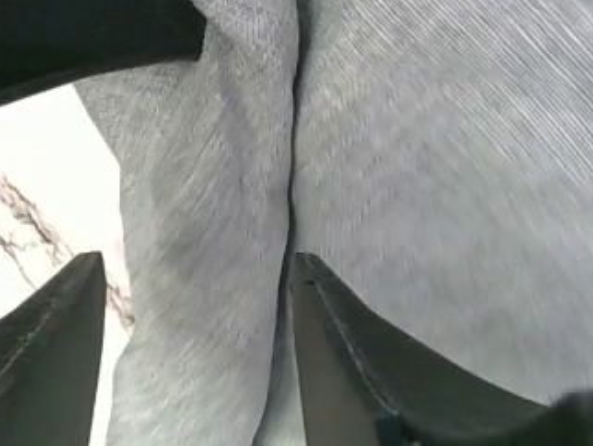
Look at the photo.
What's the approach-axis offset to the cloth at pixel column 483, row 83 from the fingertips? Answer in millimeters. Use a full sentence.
For the fingertips to be even with the cloth at pixel column 483, row 83, the arm must advance 34 millimeters.

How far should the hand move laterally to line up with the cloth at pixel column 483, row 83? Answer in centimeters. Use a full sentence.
In the left-right direction, the cloth at pixel column 483, row 83 is displaced from the claw by 6.1 centimeters right.

